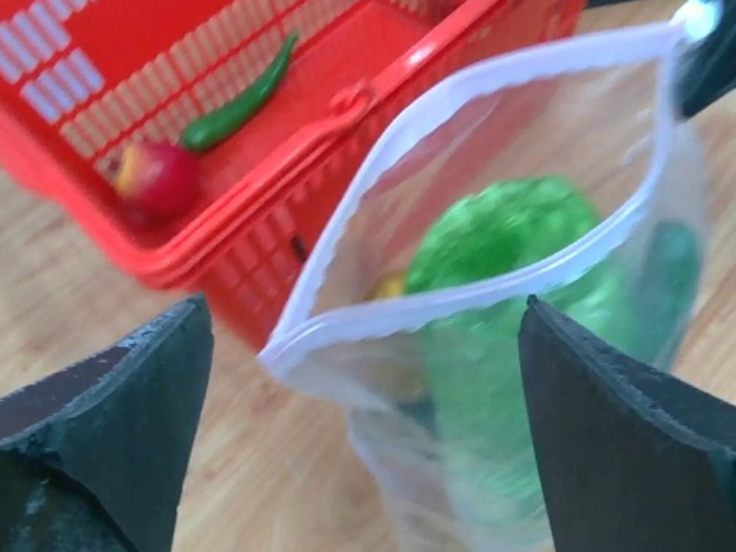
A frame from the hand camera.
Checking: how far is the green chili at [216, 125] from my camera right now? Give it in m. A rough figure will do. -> 0.65 m or so.
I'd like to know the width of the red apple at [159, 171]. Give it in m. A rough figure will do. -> About 0.07 m, judging by the image.
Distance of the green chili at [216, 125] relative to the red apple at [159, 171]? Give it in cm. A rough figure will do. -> roughly 9 cm
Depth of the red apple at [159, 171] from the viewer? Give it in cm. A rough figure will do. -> About 58 cm.
